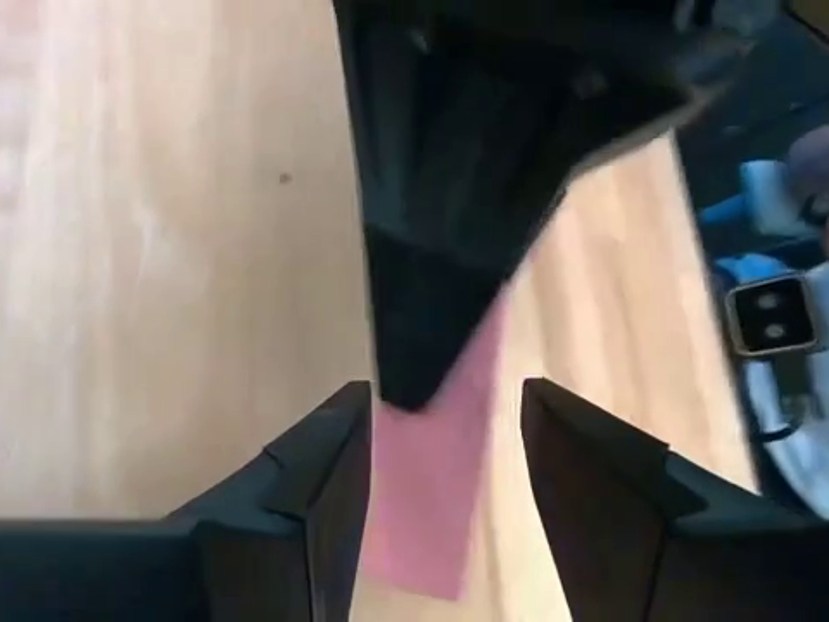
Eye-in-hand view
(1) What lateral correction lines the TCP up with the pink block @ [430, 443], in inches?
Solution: left: 0.1 inches
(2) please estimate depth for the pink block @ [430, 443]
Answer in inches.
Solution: 4.4 inches
